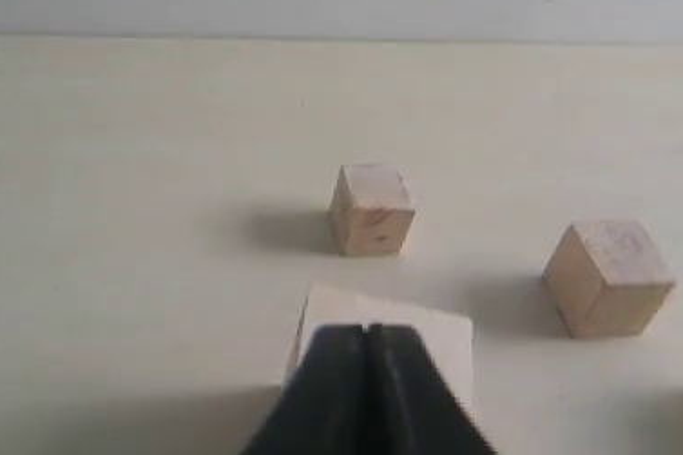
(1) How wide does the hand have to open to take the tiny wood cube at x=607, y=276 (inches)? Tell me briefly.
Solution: The true width of the tiny wood cube at x=607, y=276 is 2.6 in.
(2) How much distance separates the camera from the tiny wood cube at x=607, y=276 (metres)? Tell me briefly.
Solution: The distance between the lens and the tiny wood cube at x=607, y=276 is 0.515 m.
